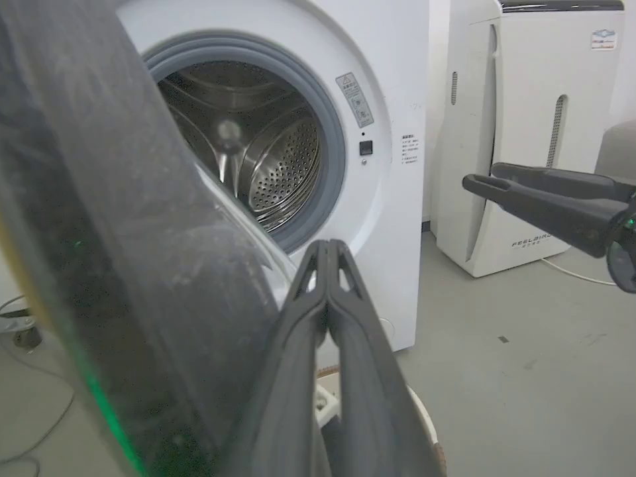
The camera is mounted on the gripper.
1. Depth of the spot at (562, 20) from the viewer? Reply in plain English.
Estimated at 629mm.
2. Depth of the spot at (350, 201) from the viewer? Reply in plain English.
Estimated at 542mm.
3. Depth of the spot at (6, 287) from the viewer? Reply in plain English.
Estimated at 956mm.
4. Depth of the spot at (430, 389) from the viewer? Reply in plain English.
Estimated at 656mm.
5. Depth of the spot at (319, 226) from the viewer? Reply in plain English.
Estimated at 547mm.
